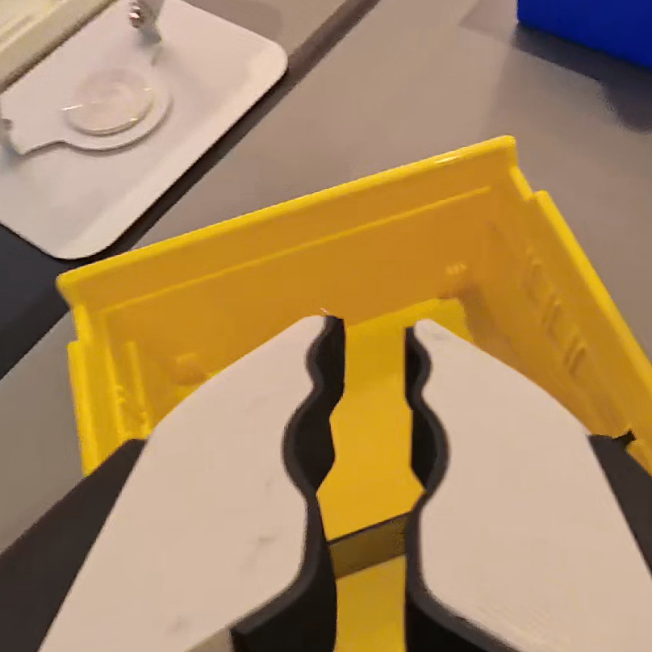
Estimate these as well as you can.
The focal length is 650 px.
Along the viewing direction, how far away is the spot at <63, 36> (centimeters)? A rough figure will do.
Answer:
Roughly 33 centimeters from the viewpoint.
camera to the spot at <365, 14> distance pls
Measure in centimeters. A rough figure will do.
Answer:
Its depth is about 52 centimeters.
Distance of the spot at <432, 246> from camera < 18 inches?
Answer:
Yes.
